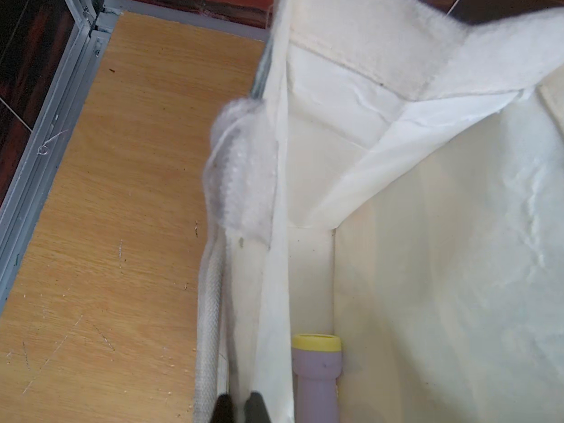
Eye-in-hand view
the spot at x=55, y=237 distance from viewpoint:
11.5 inches
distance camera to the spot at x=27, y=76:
13.5 inches
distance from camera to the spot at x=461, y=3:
15.1 inches
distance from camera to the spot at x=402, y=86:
5.4 inches
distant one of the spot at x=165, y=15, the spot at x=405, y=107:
the spot at x=165, y=15
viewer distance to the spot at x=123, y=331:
10.9 inches
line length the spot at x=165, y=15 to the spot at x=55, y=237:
12.2 inches
